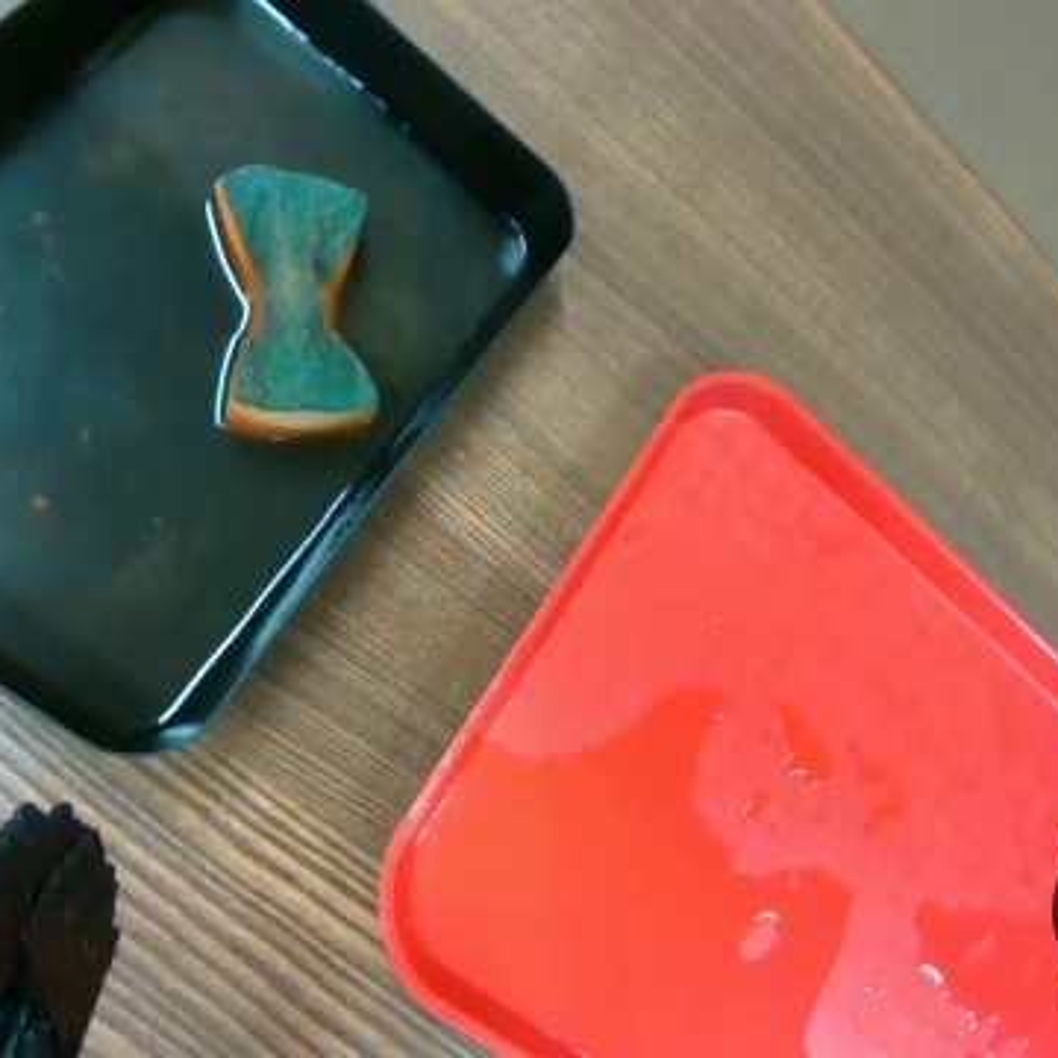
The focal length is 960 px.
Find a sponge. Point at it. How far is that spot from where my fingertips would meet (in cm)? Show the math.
Where the fingertips would meet: pixel (572, 869), depth ≈ 9.5 cm
Sponge: pixel (304, 395), depth ≈ 33.0 cm
Ahead = object depth − fingertip depth = 33.0 − 9.5 = 23.5 cm
Right of the fingertips ≈ -9.5 cm
Down from the fingertips ≈ -8.1 cm
Distance = √(ahead² + right² + down²) = √(23.5² + (-9.5)² + (-8.1)²) = 26.6 cm
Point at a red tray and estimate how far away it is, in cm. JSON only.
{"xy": [780, 762], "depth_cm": 42.5}
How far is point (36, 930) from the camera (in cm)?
8.3
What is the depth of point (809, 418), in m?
0.45
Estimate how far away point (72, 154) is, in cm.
33.6
